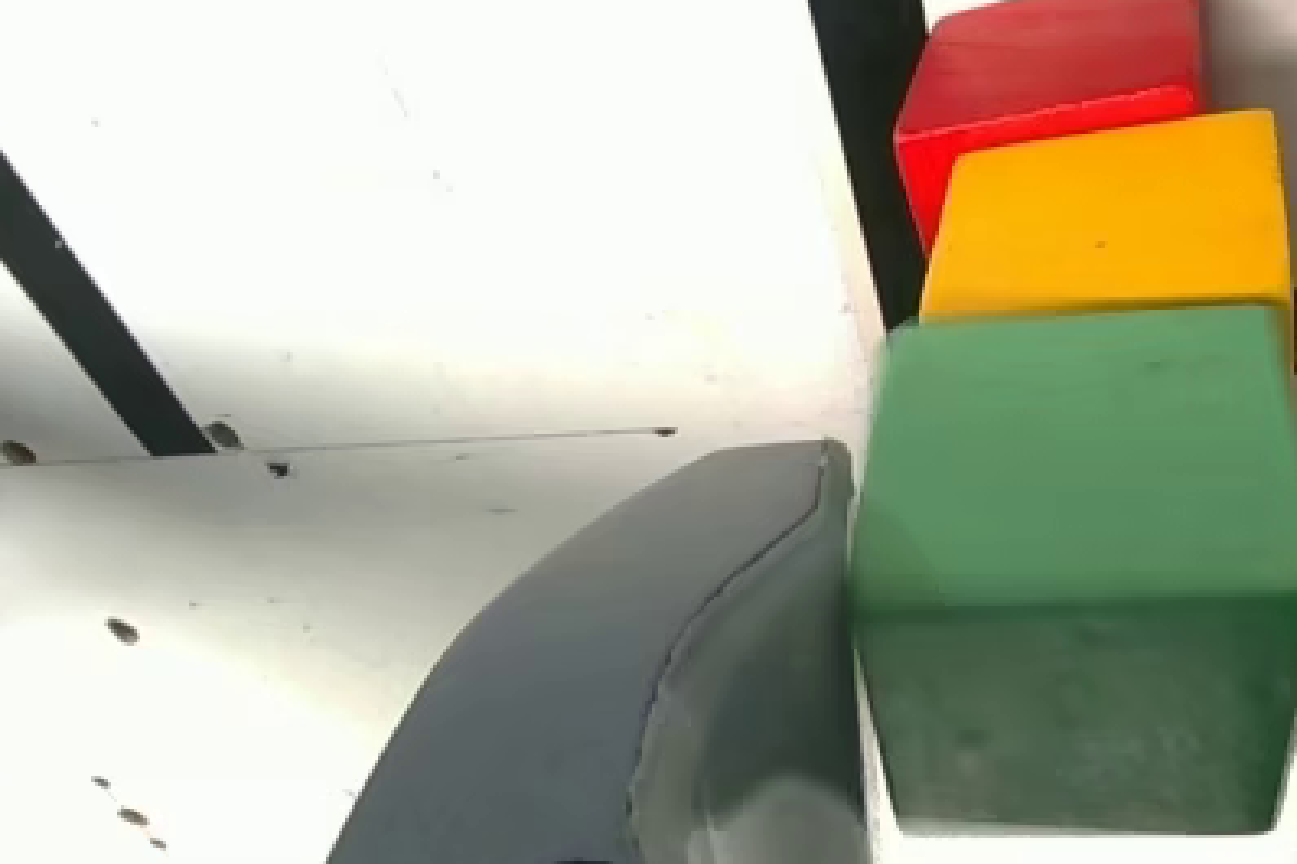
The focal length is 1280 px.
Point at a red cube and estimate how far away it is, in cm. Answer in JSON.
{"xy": [1090, 57], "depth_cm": 17.1}
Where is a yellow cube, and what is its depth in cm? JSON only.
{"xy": [1148, 213], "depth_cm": 14.5}
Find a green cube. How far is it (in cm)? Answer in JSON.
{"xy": [1083, 585], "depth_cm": 10.3}
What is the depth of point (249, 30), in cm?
22.2
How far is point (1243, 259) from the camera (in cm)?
13.4
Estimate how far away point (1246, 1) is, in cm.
18.7
